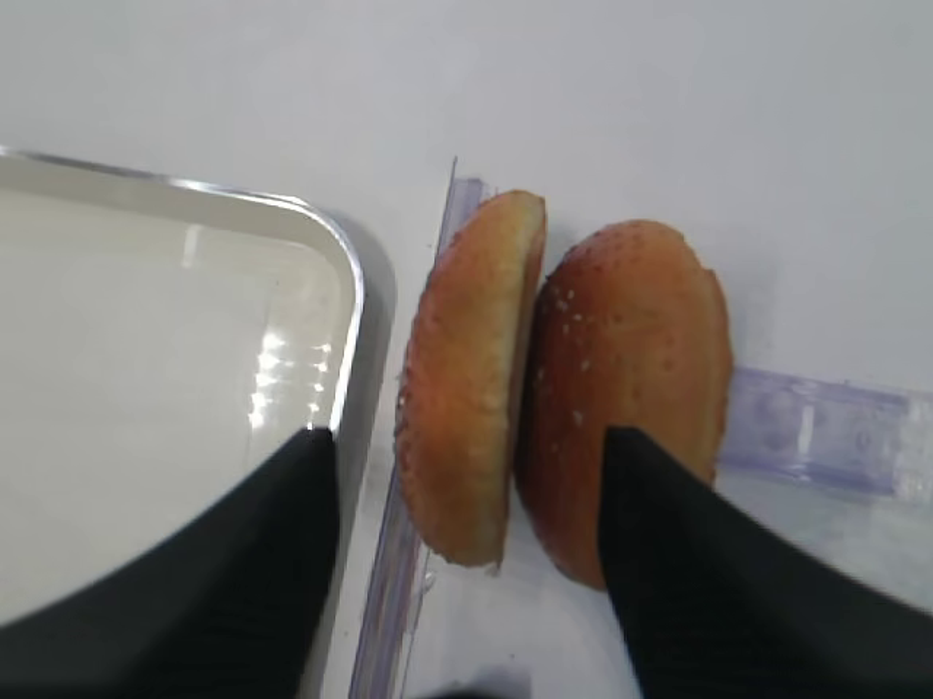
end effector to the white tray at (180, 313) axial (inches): 4.7
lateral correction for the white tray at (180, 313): left
